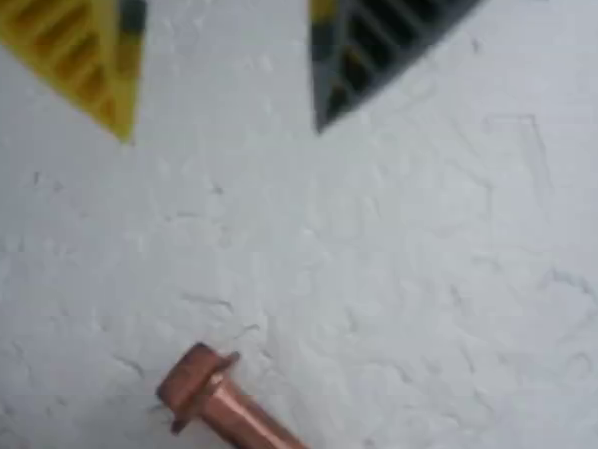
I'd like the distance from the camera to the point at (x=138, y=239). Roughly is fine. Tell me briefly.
Roughly 22 cm.
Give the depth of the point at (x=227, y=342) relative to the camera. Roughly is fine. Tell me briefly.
Close to 23 cm.
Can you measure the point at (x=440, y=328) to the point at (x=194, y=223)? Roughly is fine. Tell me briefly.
About 13 cm, straight-line.
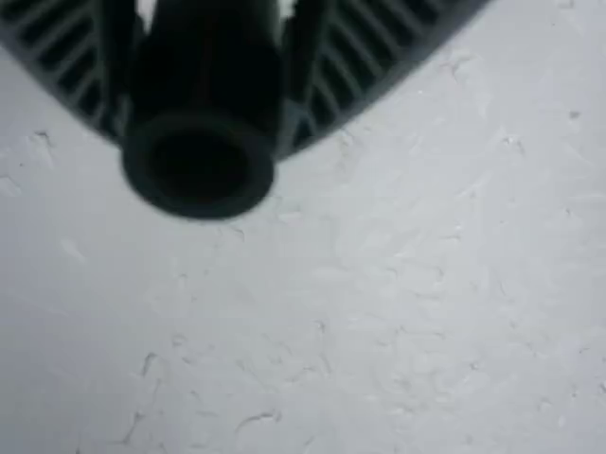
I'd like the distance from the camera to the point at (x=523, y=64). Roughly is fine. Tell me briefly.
Roughly 21 cm.
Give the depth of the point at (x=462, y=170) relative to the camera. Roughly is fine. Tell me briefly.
Close to 22 cm.
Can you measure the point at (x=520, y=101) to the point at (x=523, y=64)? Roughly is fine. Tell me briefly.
About 2 cm, straight-line.
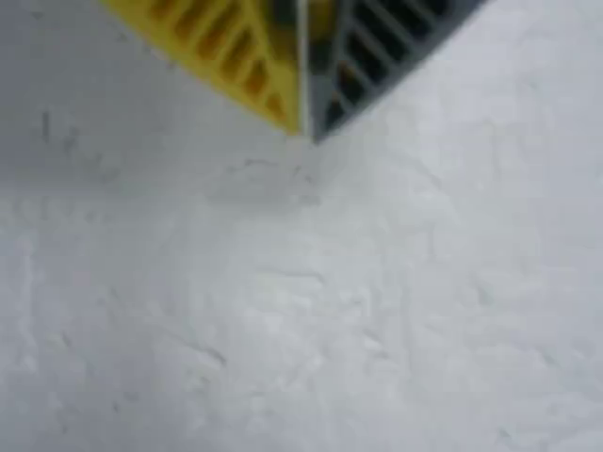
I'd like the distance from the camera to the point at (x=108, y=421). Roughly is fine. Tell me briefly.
Roughly 15 cm.
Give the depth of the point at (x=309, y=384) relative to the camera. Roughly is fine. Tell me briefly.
Close to 15 cm.
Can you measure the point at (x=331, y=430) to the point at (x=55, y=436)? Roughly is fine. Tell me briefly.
About 10 cm, straight-line.
